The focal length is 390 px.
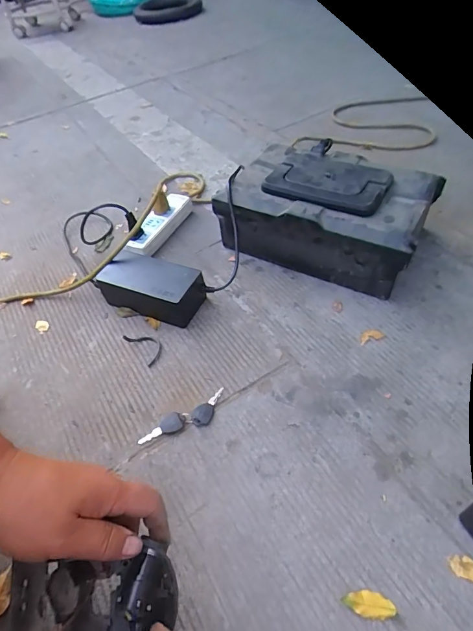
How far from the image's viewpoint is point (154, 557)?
11.35 inches

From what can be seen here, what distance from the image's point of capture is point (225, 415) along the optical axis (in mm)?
497

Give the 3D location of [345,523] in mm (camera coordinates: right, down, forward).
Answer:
(114, 218, 405)

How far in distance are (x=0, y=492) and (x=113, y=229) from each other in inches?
24.69

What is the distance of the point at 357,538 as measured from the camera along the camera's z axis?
1.300 feet

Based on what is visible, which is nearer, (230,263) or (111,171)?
(230,263)

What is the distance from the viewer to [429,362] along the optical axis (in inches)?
21.11

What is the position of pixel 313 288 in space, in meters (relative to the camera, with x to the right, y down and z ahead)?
(0.129, -0.045, 0.645)

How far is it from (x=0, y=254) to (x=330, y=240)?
0.63 m

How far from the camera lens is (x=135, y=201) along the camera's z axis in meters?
0.85

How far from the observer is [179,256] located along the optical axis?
28.47 inches

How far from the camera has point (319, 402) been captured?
502mm

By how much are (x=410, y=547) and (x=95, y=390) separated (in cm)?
41.8

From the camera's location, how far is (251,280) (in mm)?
663

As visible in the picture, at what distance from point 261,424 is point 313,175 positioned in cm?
40.6

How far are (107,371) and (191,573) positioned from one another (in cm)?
28.1

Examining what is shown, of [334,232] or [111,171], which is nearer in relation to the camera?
[334,232]

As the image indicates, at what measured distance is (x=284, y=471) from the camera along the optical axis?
448 mm

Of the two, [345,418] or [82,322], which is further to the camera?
[82,322]

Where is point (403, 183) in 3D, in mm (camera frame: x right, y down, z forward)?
(270, -213, 627)

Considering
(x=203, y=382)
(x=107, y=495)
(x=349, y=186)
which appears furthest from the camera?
(x=349, y=186)

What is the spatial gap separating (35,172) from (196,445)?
86.9 centimetres

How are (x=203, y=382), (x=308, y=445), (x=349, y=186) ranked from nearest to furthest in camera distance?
1. (x=308, y=445)
2. (x=203, y=382)
3. (x=349, y=186)
